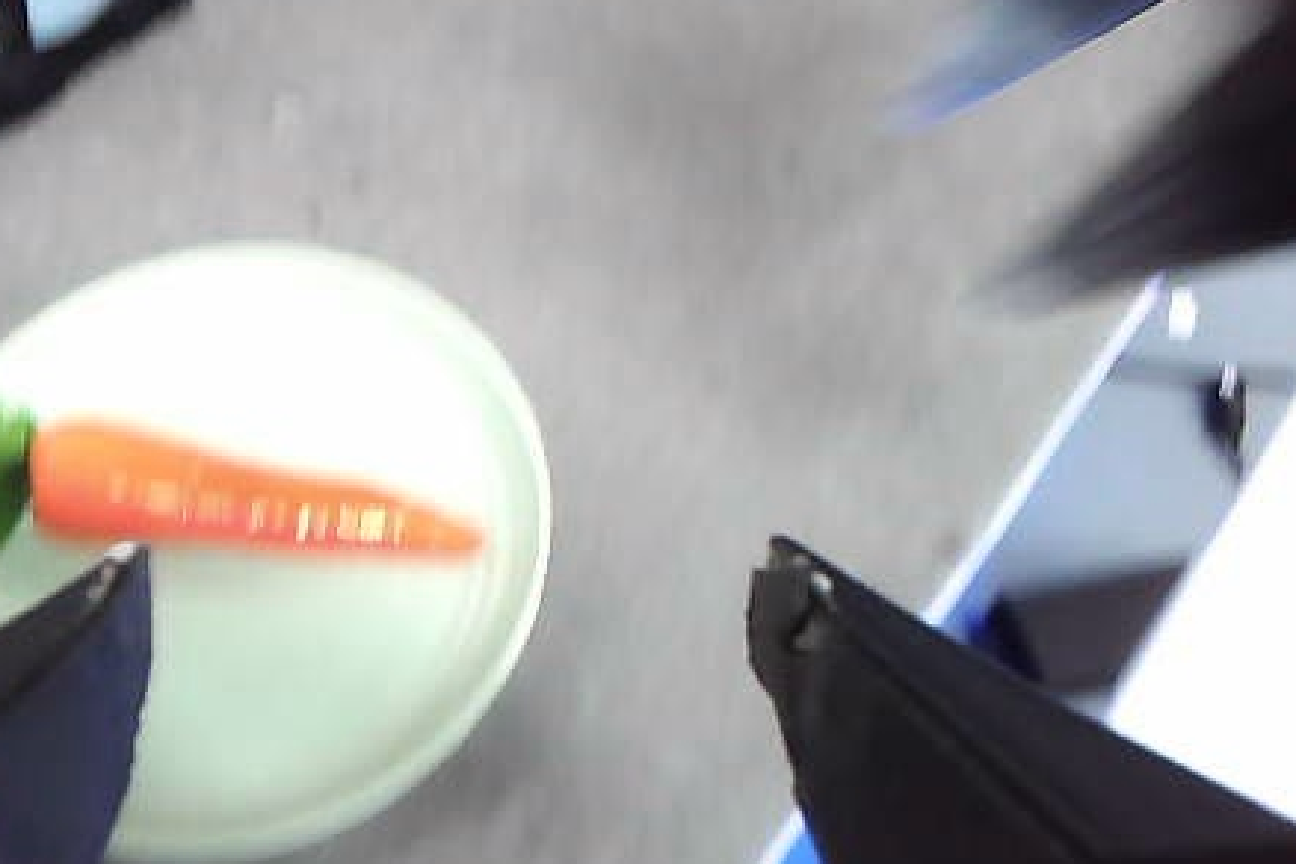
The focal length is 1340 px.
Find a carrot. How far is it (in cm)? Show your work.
Pixel: (110, 483)
Opposite edges: (26, 478), (396, 496)
Span in the image = sqrt((396 - 26)^2 + (496 - 478)^2) = 370 px
Physical span ≈ 11.6 cm
Depth = focal length * physical span / span in the image = 1340 * 11.6 / 370 = 42.0 cm
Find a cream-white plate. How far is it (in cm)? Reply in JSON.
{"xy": [312, 684], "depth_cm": 40.6}
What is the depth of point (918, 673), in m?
0.101
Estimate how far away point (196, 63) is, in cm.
55.2
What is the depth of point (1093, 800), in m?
0.083
